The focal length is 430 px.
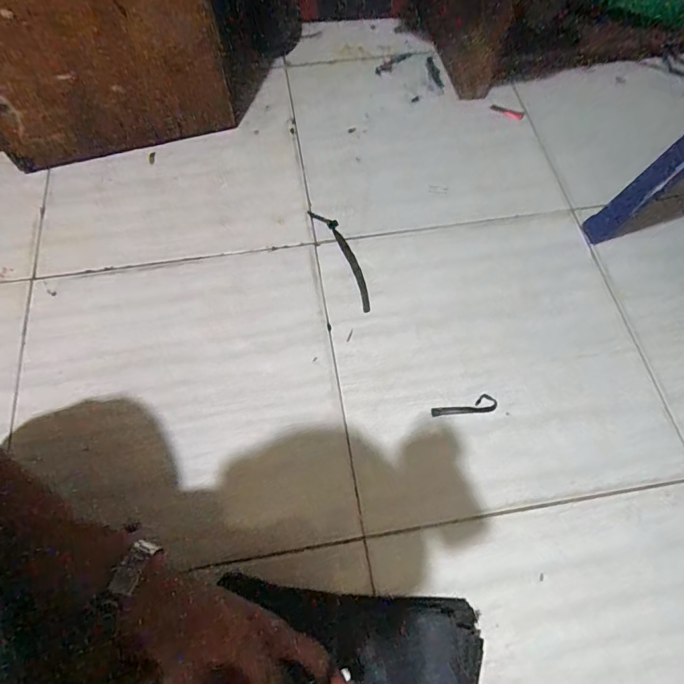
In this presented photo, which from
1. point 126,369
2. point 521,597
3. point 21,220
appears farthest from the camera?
point 21,220

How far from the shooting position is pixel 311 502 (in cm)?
49.1

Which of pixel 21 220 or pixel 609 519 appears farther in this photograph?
pixel 21 220

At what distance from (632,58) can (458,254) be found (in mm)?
542

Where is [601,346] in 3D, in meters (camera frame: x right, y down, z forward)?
(0.346, 0.006, 0.570)

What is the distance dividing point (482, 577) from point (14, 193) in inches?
32.15

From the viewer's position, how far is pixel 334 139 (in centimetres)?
72.9

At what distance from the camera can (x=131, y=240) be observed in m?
0.64

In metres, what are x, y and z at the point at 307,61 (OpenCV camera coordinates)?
(-0.061, -0.502, 0.765)

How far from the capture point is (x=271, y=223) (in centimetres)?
64.0

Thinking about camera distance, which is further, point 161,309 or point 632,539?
point 161,309

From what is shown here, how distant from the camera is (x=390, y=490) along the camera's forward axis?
0.49 meters

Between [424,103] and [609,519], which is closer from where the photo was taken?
[609,519]

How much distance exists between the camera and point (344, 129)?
733mm

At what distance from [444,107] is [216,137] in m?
0.39

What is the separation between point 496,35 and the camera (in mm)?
731

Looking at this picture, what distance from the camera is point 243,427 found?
0.53 meters

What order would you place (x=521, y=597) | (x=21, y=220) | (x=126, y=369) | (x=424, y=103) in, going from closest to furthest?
(x=521, y=597) < (x=126, y=369) < (x=21, y=220) < (x=424, y=103)

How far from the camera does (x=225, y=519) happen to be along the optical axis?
1.566 feet

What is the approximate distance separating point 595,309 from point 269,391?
1.509ft

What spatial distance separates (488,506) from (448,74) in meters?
0.71

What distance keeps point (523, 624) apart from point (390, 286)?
1.378 ft

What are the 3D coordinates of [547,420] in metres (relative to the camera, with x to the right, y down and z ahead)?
(0.253, 0.096, 0.526)
